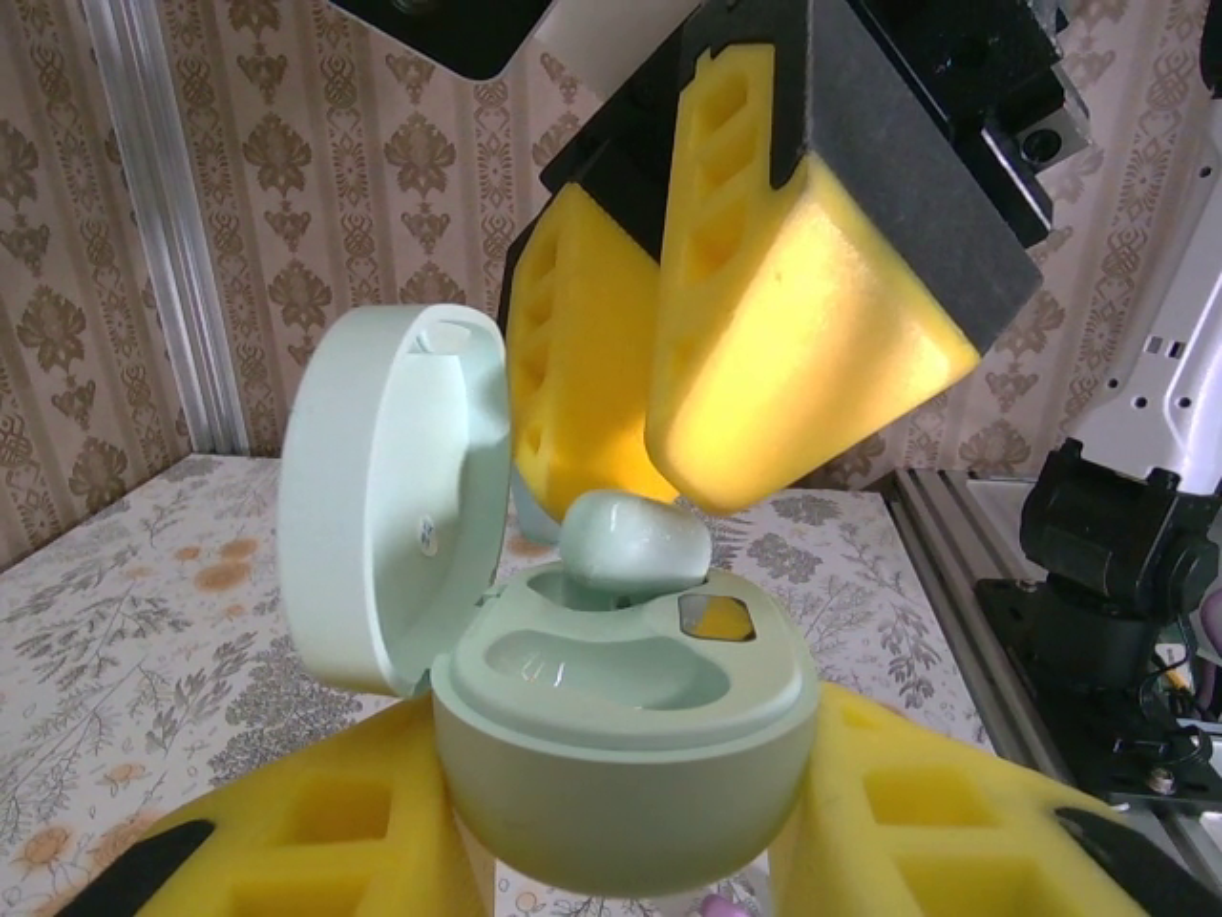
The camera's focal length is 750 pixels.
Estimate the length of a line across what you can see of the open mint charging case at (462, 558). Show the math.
Actual size ~ 5.8 cm
Opposite edges: (297, 396), (761, 851)
Apparent size = sqrt((761 - 297)**2 + (851 - 396)**2) = 650 px
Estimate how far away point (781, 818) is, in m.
0.069
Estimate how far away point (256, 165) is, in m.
0.708
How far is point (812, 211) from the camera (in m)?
0.080
